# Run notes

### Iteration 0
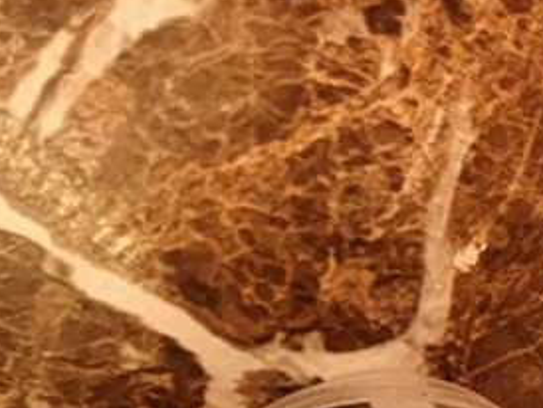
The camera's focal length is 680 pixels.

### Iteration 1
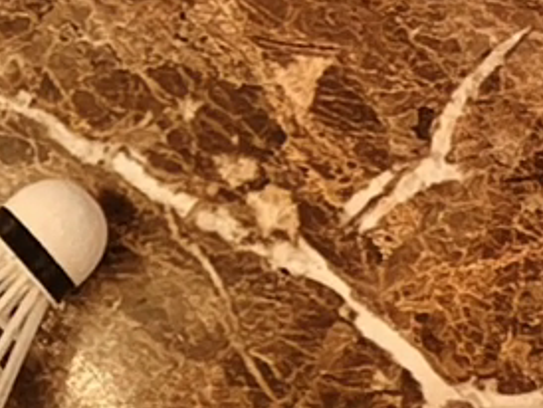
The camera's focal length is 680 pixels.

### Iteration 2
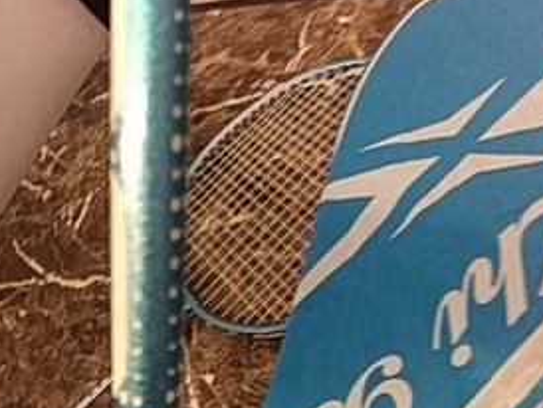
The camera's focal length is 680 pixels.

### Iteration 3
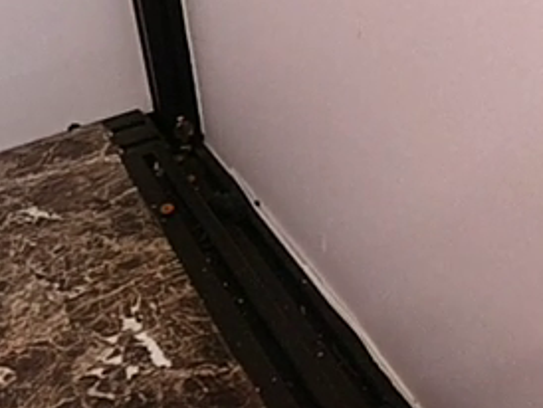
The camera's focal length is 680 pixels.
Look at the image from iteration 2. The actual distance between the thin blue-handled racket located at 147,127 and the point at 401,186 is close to 35.9 cm.
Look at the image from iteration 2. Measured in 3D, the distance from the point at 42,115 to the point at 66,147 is 10.9 cm.
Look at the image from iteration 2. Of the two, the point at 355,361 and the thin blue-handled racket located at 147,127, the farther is the point at 355,361.
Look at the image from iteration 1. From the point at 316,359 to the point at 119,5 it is 10.6 cm.
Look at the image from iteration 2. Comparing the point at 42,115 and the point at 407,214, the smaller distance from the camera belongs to the point at 407,214.
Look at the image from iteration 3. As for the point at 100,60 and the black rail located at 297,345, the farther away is the point at 100,60.
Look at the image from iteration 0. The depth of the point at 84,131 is 9.4 cm.
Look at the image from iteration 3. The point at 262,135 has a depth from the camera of 41.7 cm.
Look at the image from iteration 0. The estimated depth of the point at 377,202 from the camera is 9.6 cm.
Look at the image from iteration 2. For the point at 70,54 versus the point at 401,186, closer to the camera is the point at 401,186.
